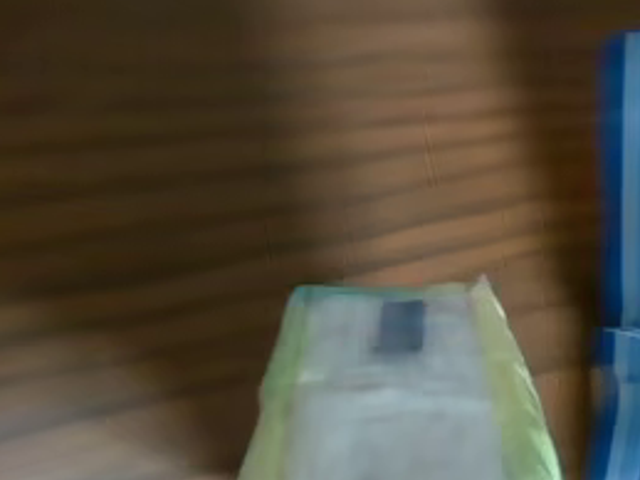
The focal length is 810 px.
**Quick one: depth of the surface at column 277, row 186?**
It's about 0.140 m away.

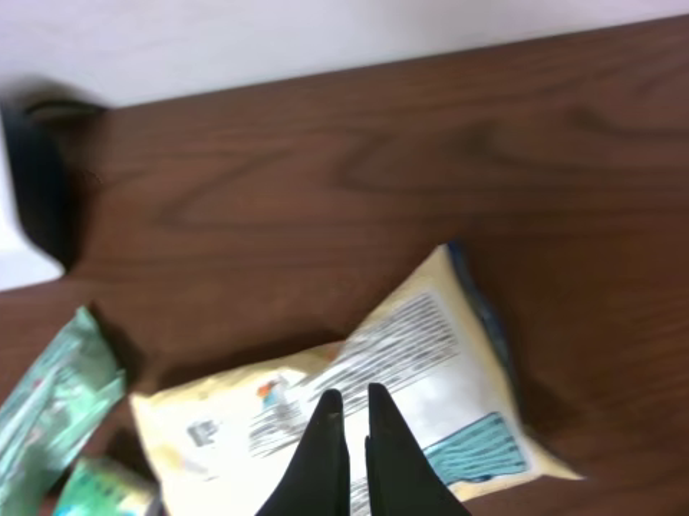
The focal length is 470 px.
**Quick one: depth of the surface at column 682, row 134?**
It's about 0.302 m away.

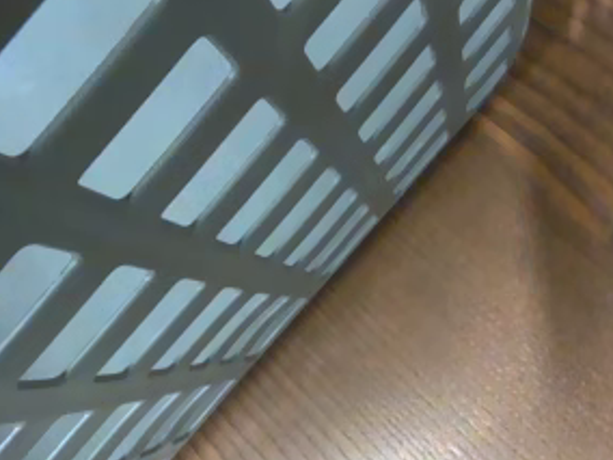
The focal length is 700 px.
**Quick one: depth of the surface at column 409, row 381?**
It's about 0.265 m away.

